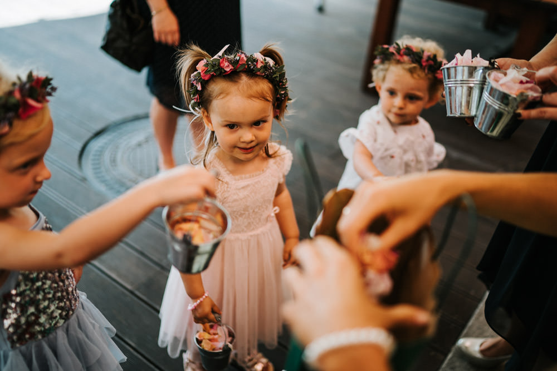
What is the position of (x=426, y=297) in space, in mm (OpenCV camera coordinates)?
(196, 149, 580)

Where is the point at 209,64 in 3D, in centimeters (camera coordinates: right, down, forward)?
(-19, -33, 118)

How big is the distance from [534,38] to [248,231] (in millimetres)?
2561

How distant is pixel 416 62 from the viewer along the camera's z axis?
5.27 feet

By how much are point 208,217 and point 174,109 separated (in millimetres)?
1360

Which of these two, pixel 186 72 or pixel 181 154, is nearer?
pixel 186 72

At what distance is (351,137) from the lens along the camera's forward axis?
1.72 metres

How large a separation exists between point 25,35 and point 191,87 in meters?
3.06

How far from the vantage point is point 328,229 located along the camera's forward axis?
76 centimetres

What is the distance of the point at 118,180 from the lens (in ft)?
7.41

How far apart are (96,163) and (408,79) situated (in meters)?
1.67

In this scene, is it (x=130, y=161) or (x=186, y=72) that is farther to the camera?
(x=130, y=161)

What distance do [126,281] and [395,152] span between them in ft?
3.89

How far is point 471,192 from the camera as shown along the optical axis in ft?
2.28

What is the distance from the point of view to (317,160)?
8.64 ft

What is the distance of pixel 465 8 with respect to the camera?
17.9ft

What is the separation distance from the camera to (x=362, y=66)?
3.85m

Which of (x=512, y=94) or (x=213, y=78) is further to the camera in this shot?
(x=213, y=78)

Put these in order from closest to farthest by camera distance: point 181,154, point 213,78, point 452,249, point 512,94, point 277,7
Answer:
point 512,94
point 213,78
point 452,249
point 181,154
point 277,7

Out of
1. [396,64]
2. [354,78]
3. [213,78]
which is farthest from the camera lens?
[354,78]

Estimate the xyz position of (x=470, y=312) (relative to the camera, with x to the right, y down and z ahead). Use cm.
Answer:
(78, 52, 179)

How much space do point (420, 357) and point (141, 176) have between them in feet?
5.20

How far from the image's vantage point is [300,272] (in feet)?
2.20
